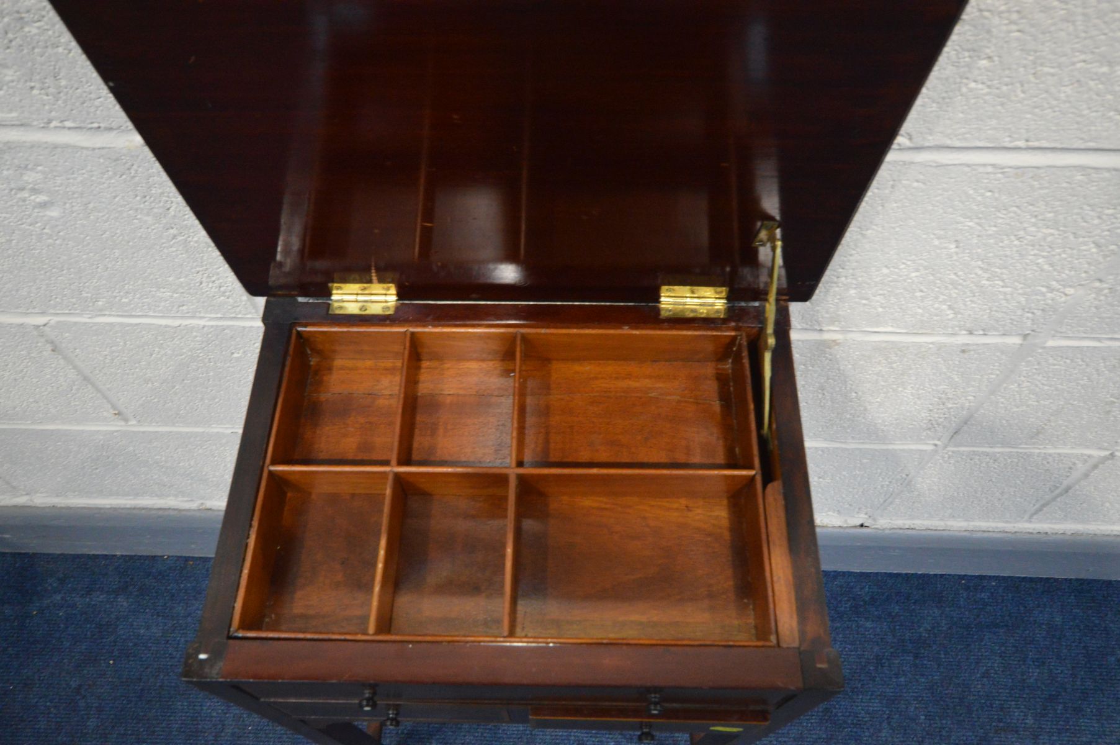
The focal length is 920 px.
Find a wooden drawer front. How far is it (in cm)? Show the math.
Position in the image: (643, 715)
Opposite edges: (528, 715), (769, 719)
Size in the image = sqrt((769 - 528)^2 + (719 - 715)^2) = 241 px
Real size ≈ 17.7 cm
Distance from the camera = focal length * real size / size in the image = 920 * 17.7 / 241 = 67.6 cm
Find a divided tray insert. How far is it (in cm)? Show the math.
Position in the image: (512, 487)
Opposite edges: (261, 492), (758, 487)
Size in the image = sqrt((758 - 261)^2 + (492 - 487)^2) = 497 px
Real size ≈ 36.6 cm
Distance from the camera = focal length * real size / size in the image = 920 * 36.6 / 497 = 67.8 cm
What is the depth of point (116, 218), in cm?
71.2
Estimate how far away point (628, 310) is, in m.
0.687
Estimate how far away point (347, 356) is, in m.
0.728
